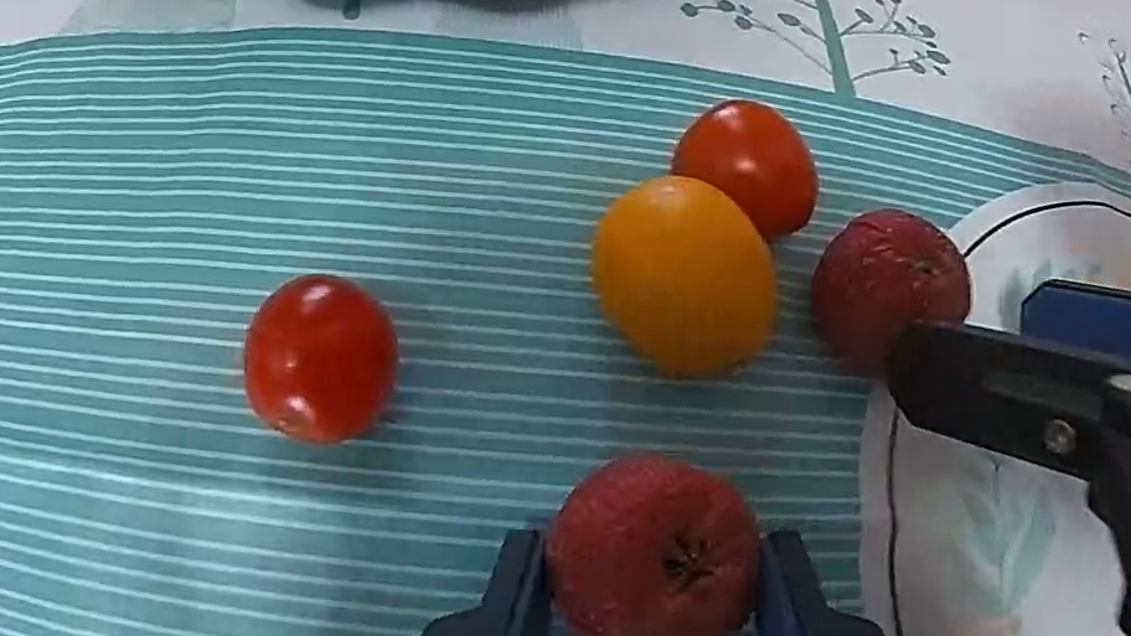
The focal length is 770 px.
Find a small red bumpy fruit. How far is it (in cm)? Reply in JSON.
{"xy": [655, 562], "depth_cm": 10.4}
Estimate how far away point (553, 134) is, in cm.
16.4
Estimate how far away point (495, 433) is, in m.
0.137
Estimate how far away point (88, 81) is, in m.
0.146
